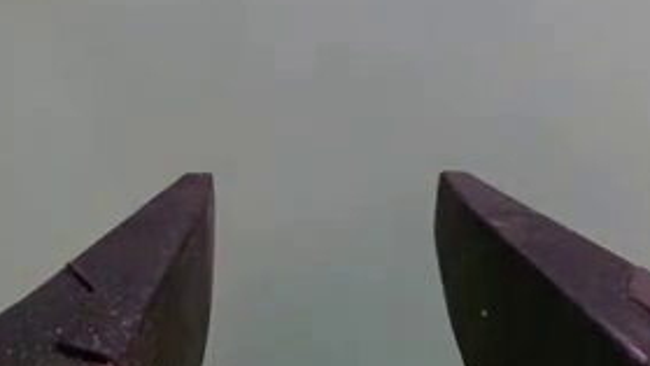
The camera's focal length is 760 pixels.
[request] How far away from the viewer does the surface at column 634, row 311 sit? Report lengths in meters. No need to be exact. Use a full sentence.
[reply] The depth of the surface at column 634, row 311 is 0.07 meters.
[request] What distance is the surface at column 157, row 220 from the camera at? Report lengths in meters. No need to be exact. Use a full sentence.
[reply] The surface at column 157, row 220 sits 0.09 meters from the camera.
[request] What distance separates the surface at column 110, row 110 from the camera? Report lengths in meters. No need to be exact. Use a full sentence.
[reply] The depth at the surface at column 110, row 110 is 0.25 meters.
[request] how far apart the surface at column 562, row 157 and the surface at column 57, row 311
Report lengths in meters. No need to be exact. Use a full sentence.
[reply] The straight-line distance between the surface at column 562, row 157 and the surface at column 57, row 311 is 0.21 meters.
[request] Depth ordering question: the surface at column 602, row 22 in front of the surface at column 57, row 311 relative to the camera?
[reply] No.
[request] depth of the surface at column 117, row 169
Report lengths in meters. No need to be exact. Use a full sentence.
[reply] The surface at column 117, row 169 has a depth from the camera of 0.25 meters.
[request] Are the camera and the surface at column 562, row 157 separated by more than 0.1 meters?
[reply] Yes.
